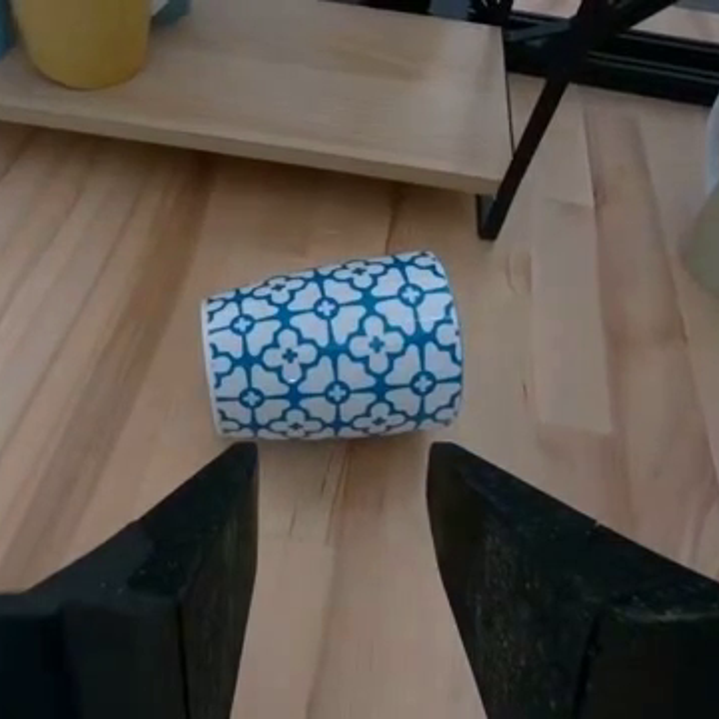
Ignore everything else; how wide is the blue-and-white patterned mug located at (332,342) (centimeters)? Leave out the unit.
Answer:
7.4
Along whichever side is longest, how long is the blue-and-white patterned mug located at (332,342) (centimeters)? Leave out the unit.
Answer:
10.5
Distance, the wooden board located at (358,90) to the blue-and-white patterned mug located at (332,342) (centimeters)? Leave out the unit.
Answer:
24.7
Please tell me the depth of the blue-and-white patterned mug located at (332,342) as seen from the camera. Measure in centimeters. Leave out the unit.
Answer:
26.5
